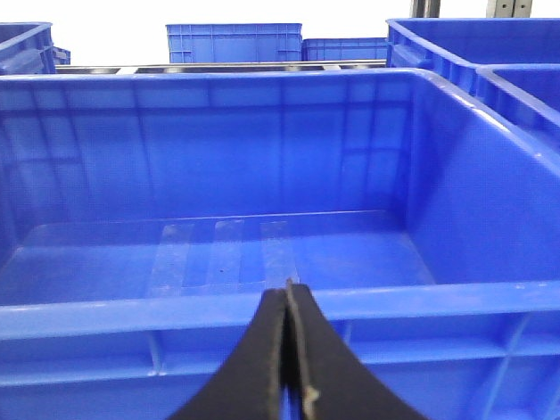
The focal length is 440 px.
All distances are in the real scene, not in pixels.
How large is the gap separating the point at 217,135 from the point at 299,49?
1146 millimetres

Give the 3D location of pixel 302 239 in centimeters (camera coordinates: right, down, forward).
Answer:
(2.4, 3.1, 46.6)

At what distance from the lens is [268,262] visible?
1.428 feet

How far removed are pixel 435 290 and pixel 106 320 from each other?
0.118m

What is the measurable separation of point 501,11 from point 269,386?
4.951 feet

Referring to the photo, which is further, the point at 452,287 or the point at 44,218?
the point at 44,218

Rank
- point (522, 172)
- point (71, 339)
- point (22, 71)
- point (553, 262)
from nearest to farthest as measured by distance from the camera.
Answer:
point (71, 339) < point (553, 262) < point (522, 172) < point (22, 71)

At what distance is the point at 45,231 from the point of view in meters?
0.468

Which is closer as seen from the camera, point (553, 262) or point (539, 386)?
point (539, 386)

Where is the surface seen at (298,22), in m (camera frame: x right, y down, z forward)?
(0.060, -0.619, 1.447)

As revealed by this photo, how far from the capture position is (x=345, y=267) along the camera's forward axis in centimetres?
43.0

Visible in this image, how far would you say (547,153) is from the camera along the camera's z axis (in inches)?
10.43

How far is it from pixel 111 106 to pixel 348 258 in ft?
0.894

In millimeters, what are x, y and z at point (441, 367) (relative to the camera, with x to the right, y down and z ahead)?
(66, 65, 183)

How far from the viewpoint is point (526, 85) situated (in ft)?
1.470

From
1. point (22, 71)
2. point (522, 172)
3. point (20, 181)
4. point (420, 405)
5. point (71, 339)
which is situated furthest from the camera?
point (22, 71)

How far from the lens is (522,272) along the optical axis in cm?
28.2

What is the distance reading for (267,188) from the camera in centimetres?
47.8

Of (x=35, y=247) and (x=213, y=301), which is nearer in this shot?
(x=213, y=301)

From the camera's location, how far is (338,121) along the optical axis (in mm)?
446

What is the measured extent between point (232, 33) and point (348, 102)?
1136mm

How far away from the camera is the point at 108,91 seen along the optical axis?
41.0 centimetres

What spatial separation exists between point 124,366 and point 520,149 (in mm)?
257
